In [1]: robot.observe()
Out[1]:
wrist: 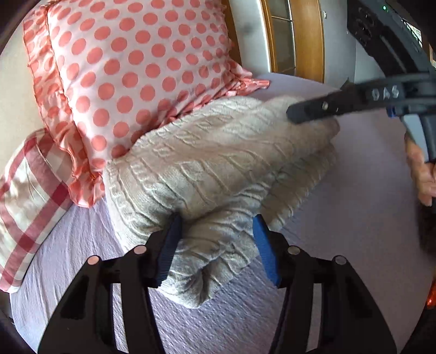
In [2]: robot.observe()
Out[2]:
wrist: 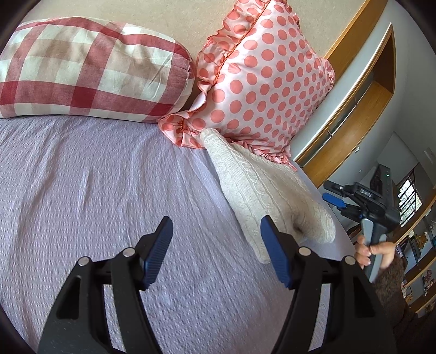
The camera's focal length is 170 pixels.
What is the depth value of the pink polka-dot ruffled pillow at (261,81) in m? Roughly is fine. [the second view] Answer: The depth is 0.30 m.
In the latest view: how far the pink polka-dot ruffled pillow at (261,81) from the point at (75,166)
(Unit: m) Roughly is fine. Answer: Just about 0.35 m.
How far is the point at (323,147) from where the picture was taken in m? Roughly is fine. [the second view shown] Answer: 1.58 m.
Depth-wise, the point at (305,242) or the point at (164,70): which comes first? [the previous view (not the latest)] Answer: Going with the point at (305,242).
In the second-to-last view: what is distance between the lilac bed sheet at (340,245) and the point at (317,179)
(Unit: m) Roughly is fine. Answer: Just about 0.07 m.
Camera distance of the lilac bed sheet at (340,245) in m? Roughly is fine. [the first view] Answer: 0.11 m from the camera.
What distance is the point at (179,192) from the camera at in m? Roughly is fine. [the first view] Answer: Somewhere near 0.11 m.
